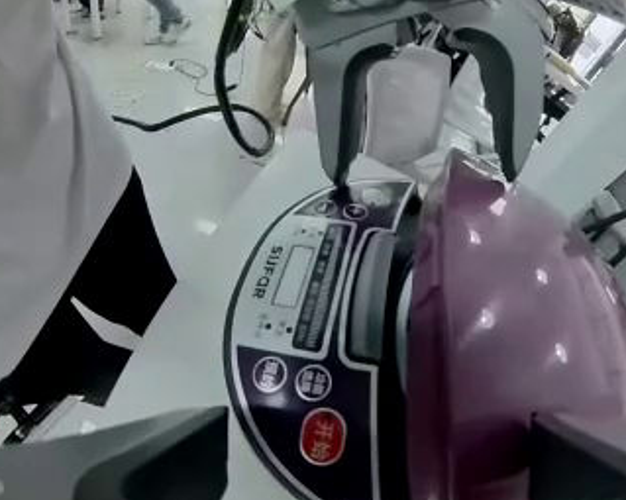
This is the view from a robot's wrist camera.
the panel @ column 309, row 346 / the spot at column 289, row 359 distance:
11 millimetres
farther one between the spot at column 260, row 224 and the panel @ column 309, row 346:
the spot at column 260, row 224
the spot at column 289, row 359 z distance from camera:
130 millimetres
